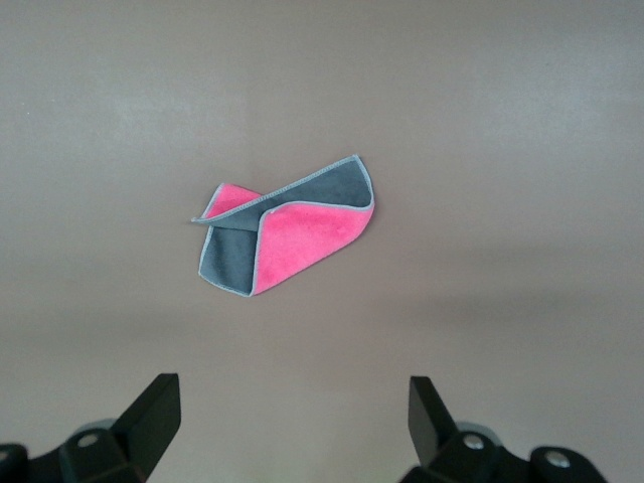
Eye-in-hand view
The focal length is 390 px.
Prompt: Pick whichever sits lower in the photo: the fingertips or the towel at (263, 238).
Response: the fingertips

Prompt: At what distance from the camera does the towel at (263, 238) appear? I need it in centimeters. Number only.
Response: 52.5

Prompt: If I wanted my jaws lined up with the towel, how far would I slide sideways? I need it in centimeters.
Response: 6.8 to the left

